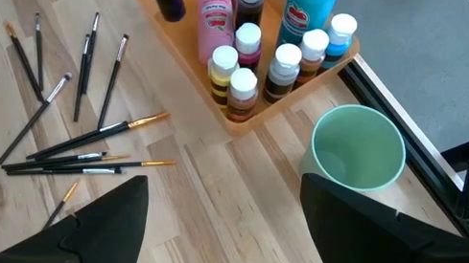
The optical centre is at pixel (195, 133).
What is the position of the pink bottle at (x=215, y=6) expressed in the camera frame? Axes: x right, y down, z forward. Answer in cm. (1.9, -16.7, 41.1)
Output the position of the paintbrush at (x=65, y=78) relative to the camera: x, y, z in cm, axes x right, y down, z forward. (-19.4, -7.6, 44.3)
